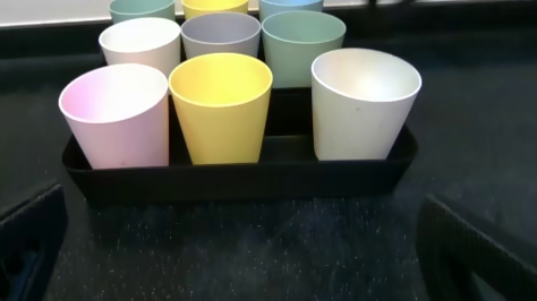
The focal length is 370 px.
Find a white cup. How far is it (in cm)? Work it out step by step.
Position in the image: (366, 82)
Edges: (366, 50), (366, 158)
Apparent size = 158 - 50 = 108 px
Actual size ≈ 8.5 cm
Depth = focal length · actual size / apparent size = 370 · 8.5 / 108 = 29.1 cm
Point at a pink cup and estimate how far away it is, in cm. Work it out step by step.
Position in the image: (113, 101)
Edges: (112, 65), (115, 167)
Apparent size = √((115 - 112)² + (167 - 65)²) = 102 px
Actual size ≈ 7.9 cm
Depth = focal length · actual size / apparent size = 370 · 7.9 / 102 = 28.7 cm
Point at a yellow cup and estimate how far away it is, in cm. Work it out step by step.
Position in the image: (220, 82)
Edges: (219, 53), (224, 162)
Apparent size = √((224 - 219)² + (162 - 53)²) = 109 px
Actual size ≈ 8.7 cm
Depth = focal length · actual size / apparent size = 370 · 8.7 / 109 = 29.5 cm
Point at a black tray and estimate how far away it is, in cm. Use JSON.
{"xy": [288, 175], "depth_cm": 27.2}
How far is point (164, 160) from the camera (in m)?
0.292
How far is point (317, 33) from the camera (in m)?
0.357
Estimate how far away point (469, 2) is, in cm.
51.7
